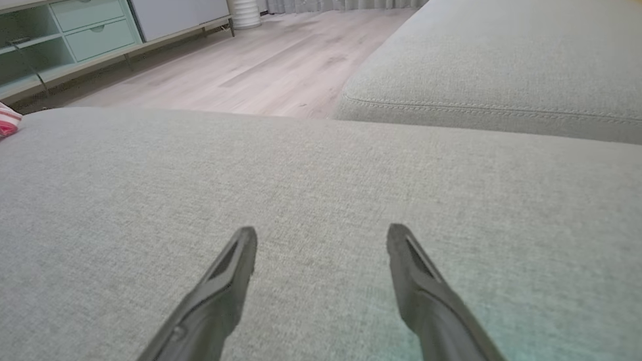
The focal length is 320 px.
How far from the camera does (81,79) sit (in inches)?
85.46

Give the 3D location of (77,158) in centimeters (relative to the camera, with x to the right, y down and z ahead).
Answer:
(-19.3, -1.7, 25.4)

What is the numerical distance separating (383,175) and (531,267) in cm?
8.9

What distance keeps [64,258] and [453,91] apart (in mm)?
406

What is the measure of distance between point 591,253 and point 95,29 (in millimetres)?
2340

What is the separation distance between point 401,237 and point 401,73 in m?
0.395

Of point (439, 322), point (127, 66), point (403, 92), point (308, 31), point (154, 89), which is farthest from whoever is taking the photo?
point (308, 31)

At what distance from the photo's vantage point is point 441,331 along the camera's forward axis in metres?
0.068

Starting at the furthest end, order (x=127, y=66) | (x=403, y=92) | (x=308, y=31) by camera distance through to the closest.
(x=308, y=31) > (x=127, y=66) > (x=403, y=92)

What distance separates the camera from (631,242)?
0.129 metres

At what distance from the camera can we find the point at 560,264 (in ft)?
0.401

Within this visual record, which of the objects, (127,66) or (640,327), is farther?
(127,66)

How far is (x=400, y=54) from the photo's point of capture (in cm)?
50.3

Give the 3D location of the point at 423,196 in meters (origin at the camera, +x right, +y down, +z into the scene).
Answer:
(0.053, 0.009, 0.166)

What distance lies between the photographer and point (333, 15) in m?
3.240

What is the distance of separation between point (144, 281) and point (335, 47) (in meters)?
2.197

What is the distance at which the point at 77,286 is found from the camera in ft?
0.447

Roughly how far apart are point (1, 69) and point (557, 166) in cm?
225.4

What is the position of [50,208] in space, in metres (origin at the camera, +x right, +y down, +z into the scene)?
(-0.167, 0.017, 0.194)

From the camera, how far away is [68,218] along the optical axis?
181mm

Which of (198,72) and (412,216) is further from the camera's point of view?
(198,72)

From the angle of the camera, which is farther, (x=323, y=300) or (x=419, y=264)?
(x=323, y=300)

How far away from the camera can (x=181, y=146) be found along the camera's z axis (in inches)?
10.07
